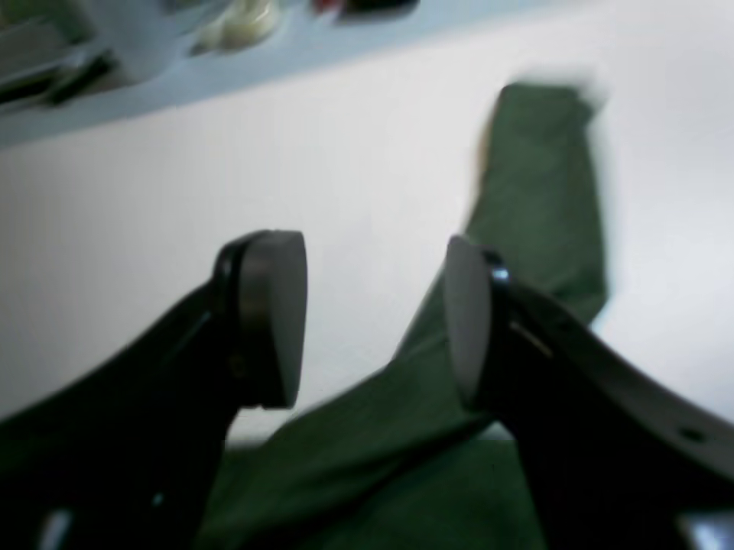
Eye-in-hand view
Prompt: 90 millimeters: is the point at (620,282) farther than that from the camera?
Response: Yes.

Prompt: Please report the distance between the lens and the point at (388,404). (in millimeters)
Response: 217 millimeters.

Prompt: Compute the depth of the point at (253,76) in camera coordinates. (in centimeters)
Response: 40.4 centimeters.

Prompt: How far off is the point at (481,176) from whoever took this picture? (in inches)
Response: 10.7 inches.

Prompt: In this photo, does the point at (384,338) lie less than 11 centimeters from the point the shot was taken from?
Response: No.

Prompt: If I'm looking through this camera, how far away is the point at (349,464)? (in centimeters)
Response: 20.3 centimeters.

